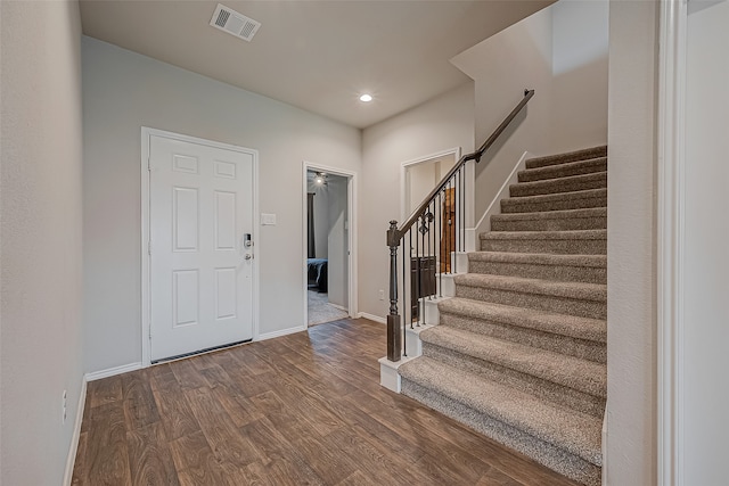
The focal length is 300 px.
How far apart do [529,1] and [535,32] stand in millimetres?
2478

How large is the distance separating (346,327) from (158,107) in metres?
3.00

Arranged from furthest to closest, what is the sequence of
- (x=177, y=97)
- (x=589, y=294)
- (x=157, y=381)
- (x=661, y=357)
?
(x=177, y=97), (x=157, y=381), (x=589, y=294), (x=661, y=357)

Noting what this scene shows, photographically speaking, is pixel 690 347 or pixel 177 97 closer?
pixel 690 347

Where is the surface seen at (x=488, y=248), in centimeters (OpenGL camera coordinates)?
(121, -6, -299)

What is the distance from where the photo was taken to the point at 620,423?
119 centimetres

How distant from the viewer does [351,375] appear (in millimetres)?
2482

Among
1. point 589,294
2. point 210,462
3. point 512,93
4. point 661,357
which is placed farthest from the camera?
point 512,93

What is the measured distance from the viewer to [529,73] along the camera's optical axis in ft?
12.6

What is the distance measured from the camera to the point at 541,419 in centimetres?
154

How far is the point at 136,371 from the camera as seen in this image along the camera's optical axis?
8.45 ft

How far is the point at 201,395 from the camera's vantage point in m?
2.19

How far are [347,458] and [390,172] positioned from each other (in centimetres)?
316

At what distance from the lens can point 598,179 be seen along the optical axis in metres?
2.90

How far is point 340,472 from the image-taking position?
1.47 meters

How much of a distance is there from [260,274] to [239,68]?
2.04 m

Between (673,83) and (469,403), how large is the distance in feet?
5.53

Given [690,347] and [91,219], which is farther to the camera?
[91,219]

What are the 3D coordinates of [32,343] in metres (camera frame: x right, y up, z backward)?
(-1.00, -0.30, -0.92)

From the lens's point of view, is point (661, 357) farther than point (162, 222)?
No

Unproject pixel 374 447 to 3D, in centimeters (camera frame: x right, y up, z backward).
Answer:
(5, -110, -163)

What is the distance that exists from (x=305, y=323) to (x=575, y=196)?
124 inches

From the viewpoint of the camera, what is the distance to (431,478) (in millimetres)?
1421
